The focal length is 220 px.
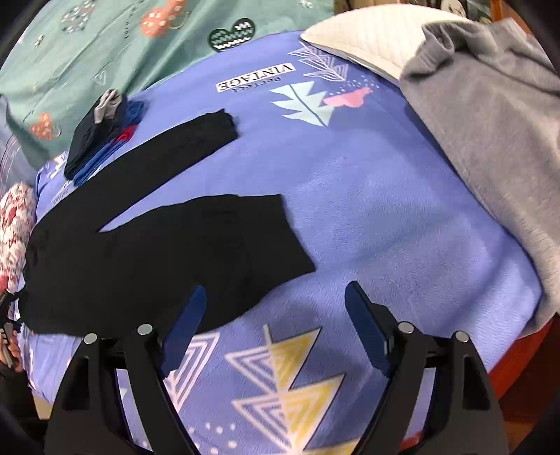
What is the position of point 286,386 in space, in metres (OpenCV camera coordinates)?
(0.006, 0.101, 0.111)

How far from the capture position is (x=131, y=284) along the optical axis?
0.627 ft

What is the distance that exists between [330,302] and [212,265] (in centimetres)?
10.5

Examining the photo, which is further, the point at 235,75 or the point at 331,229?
the point at 235,75

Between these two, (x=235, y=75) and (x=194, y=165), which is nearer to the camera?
(x=194, y=165)

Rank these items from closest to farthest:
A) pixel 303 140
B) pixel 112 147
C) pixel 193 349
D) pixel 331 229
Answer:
pixel 193 349 → pixel 331 229 → pixel 303 140 → pixel 112 147

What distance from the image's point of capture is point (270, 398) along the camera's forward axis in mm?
107

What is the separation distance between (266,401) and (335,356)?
0.055 meters

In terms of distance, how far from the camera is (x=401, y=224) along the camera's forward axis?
161 millimetres

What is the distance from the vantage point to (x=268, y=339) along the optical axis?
13.5cm

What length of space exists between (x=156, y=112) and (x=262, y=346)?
20.22 inches

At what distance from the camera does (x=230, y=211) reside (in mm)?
211

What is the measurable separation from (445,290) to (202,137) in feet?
1.123

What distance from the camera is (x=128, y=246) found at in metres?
0.220

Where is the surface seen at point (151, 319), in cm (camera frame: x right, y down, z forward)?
(-12.0, 8.6, 16.6)

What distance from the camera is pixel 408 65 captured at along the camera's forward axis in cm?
15.9

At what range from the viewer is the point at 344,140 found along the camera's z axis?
23.9 centimetres

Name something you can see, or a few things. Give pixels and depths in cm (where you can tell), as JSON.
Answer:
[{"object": "grey garment", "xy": [490, 133]}, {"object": "teal printed sheet", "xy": [88, 46]}, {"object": "blue-violet bed cover", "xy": [368, 196], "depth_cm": 18.7}, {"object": "white pillow", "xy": [368, 42]}]
